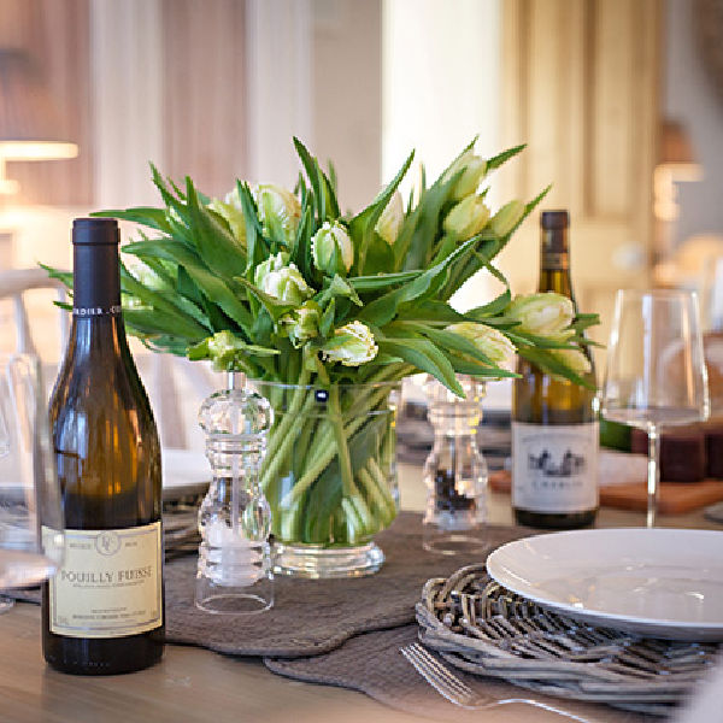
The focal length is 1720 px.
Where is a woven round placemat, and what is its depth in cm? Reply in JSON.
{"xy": [554, 646], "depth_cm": 116.6}
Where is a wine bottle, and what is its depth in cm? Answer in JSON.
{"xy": [104, 482], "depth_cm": 119.6}
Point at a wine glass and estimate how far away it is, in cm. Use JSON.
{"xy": [656, 369], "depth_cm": 159.3}
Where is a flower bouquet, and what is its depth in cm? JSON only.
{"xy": [336, 324], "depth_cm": 134.6}
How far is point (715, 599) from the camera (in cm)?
127.5
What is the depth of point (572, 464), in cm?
159.2
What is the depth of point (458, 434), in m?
1.529
